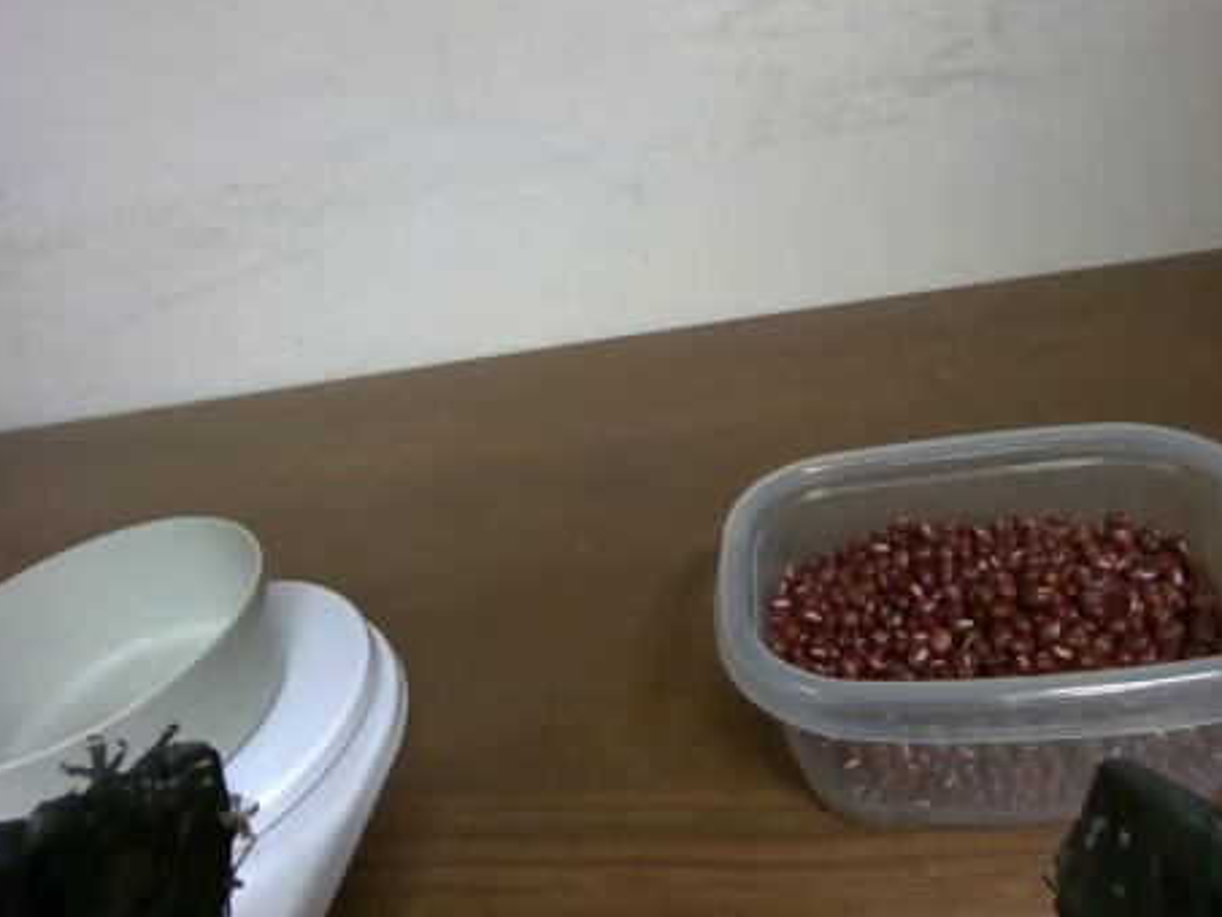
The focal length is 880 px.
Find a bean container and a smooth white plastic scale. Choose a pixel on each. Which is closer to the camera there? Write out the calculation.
Bean container: at (955, 750), depth ≈ 22.6 cm
Smooth white plastic scale: at (306, 769), depth ≈ 27.8 cm
Compare the depths: 22.6 < 27.8
Closer to the camera: bean container
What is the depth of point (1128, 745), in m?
0.216
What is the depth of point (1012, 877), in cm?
24.3
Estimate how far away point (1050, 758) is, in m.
0.222
